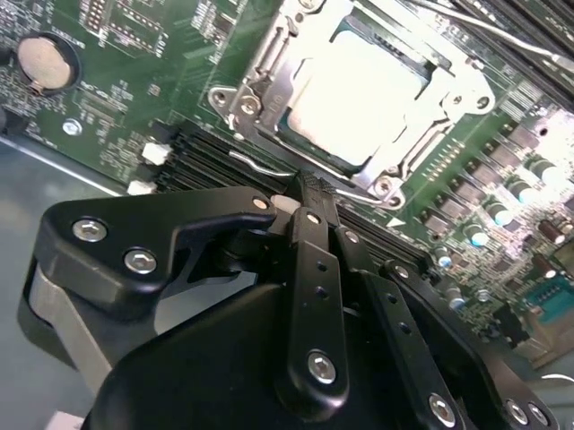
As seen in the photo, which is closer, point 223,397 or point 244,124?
point 223,397

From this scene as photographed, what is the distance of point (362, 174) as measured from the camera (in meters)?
0.158

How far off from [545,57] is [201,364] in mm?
160

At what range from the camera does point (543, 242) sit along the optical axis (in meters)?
0.181

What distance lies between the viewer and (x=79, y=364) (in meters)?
0.066

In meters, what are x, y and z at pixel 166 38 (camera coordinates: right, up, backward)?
(-0.047, 0.069, -0.139)

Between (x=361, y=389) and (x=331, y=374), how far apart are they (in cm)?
1.2

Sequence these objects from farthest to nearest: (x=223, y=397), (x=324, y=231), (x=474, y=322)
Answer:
(x=474, y=322) → (x=324, y=231) → (x=223, y=397)

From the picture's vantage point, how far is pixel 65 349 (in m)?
0.074

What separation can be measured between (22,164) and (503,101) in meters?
0.207

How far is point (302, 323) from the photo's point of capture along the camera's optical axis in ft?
0.229

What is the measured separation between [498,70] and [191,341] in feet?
0.489

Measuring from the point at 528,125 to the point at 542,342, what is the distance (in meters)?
0.116

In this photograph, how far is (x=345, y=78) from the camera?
136 millimetres

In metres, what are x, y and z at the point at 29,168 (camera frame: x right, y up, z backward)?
(-0.113, 0.020, -0.155)

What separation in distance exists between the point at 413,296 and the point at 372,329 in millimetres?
29

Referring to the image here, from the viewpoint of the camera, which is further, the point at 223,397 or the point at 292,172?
the point at 292,172

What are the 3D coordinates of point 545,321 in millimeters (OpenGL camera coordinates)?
(144, -60, -194)

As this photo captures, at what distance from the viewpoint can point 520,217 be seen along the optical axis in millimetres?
174

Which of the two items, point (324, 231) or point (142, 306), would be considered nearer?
point (142, 306)

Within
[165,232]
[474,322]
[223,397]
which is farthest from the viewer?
[474,322]

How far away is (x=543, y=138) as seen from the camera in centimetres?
15.3

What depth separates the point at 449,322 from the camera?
0.329 feet
